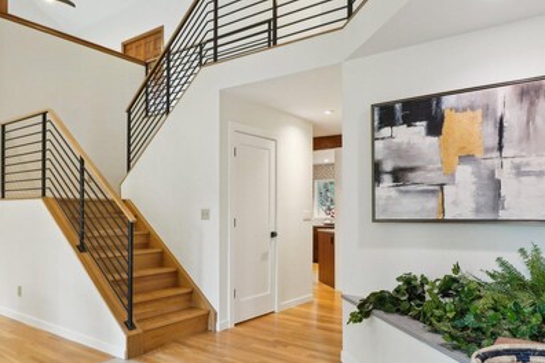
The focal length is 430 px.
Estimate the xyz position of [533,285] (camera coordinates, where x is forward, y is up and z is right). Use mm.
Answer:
(2670, -609, 1483)

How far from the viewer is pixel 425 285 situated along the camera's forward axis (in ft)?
10.7

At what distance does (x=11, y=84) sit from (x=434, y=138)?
498 cm

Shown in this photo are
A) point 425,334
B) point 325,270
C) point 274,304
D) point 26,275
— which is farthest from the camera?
point 325,270

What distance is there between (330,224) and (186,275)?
6.45 m

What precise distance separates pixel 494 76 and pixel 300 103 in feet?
7.51

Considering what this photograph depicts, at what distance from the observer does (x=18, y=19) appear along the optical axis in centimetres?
530

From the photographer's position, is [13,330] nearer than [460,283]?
No

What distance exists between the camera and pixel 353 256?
3725mm

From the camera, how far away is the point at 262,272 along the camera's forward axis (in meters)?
5.06

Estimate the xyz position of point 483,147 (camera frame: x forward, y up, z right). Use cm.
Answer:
(306, 21, 137)

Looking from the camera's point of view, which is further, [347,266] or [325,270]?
[325,270]

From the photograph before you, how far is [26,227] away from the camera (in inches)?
175

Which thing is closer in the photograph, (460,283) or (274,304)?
(460,283)

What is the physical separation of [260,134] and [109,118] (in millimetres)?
2763

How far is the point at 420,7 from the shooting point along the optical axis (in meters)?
2.79

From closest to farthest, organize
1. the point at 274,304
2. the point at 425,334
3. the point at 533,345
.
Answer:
the point at 533,345 < the point at 425,334 < the point at 274,304

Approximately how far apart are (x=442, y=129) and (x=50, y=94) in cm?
496

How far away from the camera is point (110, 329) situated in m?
3.58

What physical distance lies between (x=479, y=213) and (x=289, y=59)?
2.04 metres

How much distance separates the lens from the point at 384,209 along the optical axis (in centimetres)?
349

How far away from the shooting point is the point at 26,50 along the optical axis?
542cm

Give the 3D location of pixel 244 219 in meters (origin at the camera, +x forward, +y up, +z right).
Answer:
(4.78, -0.43, -0.33)
